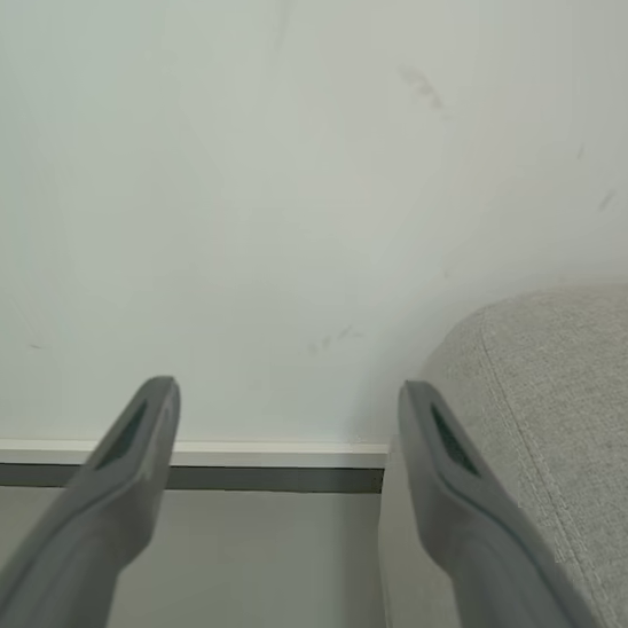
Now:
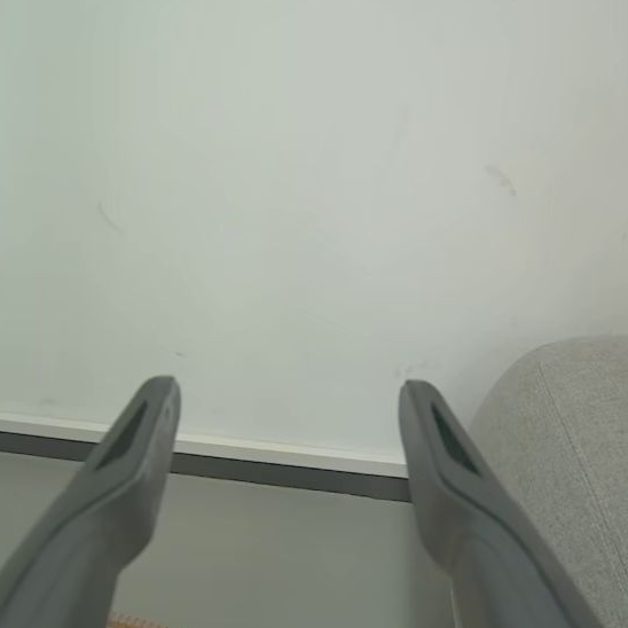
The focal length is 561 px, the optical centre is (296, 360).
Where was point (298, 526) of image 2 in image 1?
[210, 538]
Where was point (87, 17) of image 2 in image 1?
out of view
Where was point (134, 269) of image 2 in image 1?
out of view
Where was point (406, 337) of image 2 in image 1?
[317, 303]
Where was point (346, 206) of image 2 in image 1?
[220, 137]
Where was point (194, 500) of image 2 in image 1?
hidden
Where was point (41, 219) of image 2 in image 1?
out of view
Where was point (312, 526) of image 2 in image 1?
[227, 536]
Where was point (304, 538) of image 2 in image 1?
[217, 552]
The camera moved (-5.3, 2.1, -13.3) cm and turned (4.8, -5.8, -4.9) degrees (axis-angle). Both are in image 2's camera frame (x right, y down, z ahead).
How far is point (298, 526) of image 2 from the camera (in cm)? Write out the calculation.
Match in image 1: (210, 538)
Lens distortion: small
With the camera's turn undone = (210, 538) rotated by (-4.8, 5.8, 4.9) degrees = (249, 583)
Shift in y = 583 - 526 = 57 px
Pixels from centre = 583 - 360 = 223 px
Depth = (focal length × move down - pixels from centre × move ahead) / shift = (561 × 2.1 - 223 × (-13.3)) / 57 = (1178.1 - (-2965.9)) / 57 = 4144 / 57 = 72.7 cm
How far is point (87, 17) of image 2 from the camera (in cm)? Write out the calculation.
Match in image 1: out of view, so can't triangulate
Estimated depth ≈ 53.5 cm
